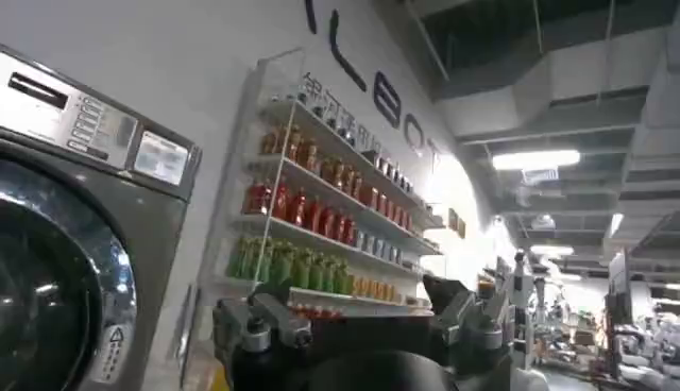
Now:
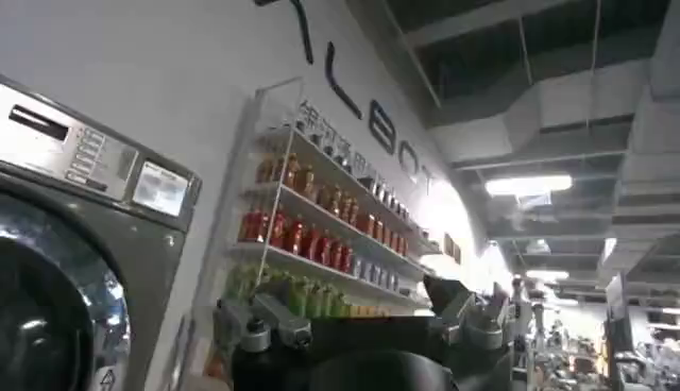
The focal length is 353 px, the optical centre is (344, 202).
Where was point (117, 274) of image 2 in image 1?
[122, 241]
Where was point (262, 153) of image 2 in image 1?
[265, 125]
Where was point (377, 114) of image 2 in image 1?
[382, 86]
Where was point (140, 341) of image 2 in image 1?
[146, 304]
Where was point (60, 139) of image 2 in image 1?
[59, 108]
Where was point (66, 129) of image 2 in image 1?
[65, 97]
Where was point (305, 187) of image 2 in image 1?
[308, 160]
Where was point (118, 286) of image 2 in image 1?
[123, 252]
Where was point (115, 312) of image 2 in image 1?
[122, 278]
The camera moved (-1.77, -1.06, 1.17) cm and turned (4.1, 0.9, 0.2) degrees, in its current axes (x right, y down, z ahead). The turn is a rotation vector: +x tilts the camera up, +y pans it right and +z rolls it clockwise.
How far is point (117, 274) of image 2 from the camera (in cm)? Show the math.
Same point in image 1: (122, 241)
Lens distortion: small
Corrected for the turn = (122, 241) rotated by (-4.1, -0.9, -0.2) degrees = (112, 268)
Disparity in y = 268 − 274 = -6 px, too small to triangulate
Depth by eye ≈ 58.3 cm
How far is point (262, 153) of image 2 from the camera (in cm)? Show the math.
Same point in image 1: (265, 125)
Lens distortion: small
Corrected for the turn = (265, 125) rotated by (-4.1, -0.9, -0.2) degrees = (260, 151)
Disparity in x = 260 − 262 = -2 px, too small to triangulate
Depth by eye ≈ 197.2 cm
